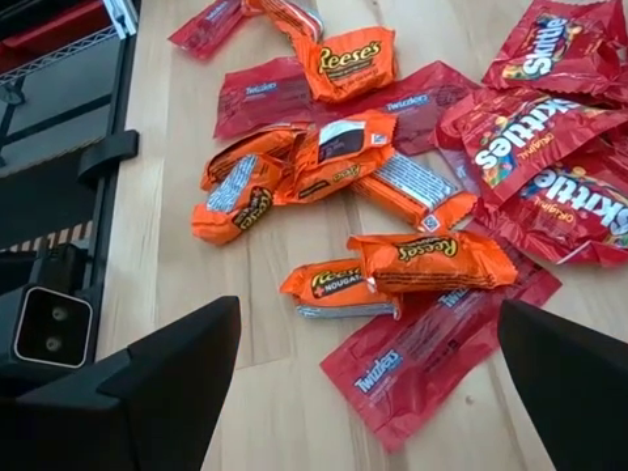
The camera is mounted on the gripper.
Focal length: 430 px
<question>I'd like the real length of the orange candy wrapper at (x=448, y=261), please. Give it in millimetres.</question>
<answer>70 millimetres.</answer>
<question>Which of the red packet at (x=558, y=56) or the orange candy wrapper at (x=448, y=261) is the shorter distance from the camera?</question>
<answer>The orange candy wrapper.</answer>
<question>I'd like to know the width of the orange candy wrapper at (x=448, y=261). Give it in millimetres.</question>
<answer>27 millimetres.</answer>
